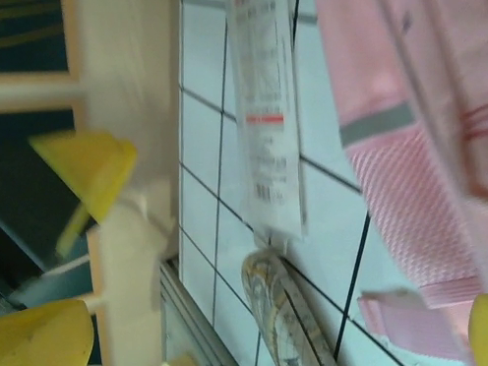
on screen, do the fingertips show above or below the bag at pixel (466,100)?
Below.
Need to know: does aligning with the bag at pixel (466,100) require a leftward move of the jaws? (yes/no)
No.
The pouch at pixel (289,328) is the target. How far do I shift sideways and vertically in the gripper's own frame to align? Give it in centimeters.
Right: 1.3 centimeters and down: 17.3 centimeters.
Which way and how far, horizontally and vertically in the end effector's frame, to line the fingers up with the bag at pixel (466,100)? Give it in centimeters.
Right: 6.1 centimeters and up: 3.8 centimeters.
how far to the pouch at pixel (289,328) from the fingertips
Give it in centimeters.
23.0 centimeters.
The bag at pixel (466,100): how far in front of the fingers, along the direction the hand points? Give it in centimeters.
5.3 centimeters.
